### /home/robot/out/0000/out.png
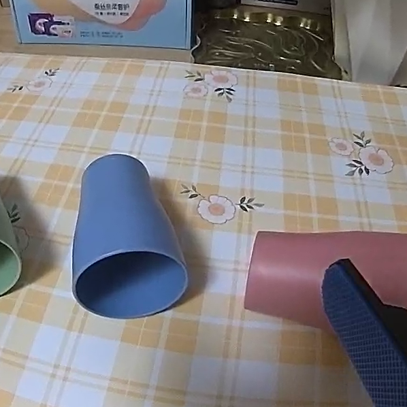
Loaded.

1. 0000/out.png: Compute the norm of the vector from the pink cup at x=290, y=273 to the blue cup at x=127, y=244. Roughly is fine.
10 centimeters.
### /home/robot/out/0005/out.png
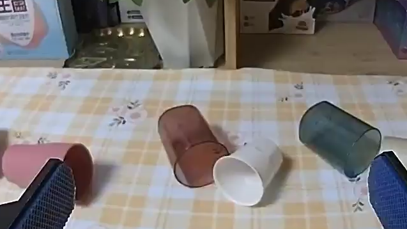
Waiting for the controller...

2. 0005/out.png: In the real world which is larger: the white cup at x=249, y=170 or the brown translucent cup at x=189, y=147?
The brown translucent cup.
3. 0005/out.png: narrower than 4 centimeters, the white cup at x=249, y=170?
No.
